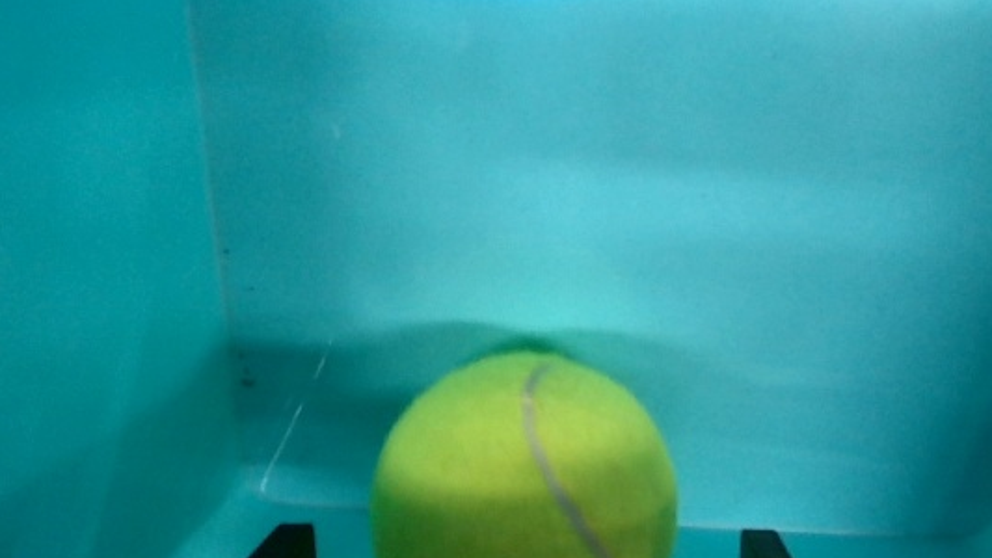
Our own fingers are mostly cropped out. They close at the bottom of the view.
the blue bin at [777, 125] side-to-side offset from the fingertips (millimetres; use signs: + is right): 56
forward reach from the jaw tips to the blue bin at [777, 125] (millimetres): 11
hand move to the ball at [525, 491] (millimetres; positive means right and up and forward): -1, 15, -5
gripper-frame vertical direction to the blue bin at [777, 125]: up
